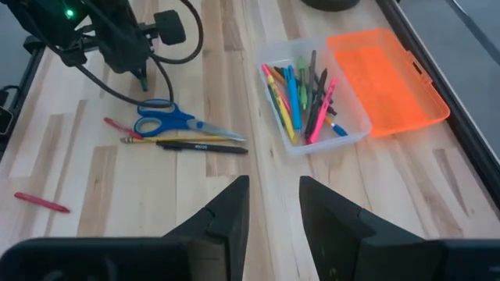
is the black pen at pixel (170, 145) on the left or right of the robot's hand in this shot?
left

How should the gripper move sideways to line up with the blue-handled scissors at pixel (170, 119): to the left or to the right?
left

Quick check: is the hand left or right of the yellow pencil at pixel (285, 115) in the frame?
left

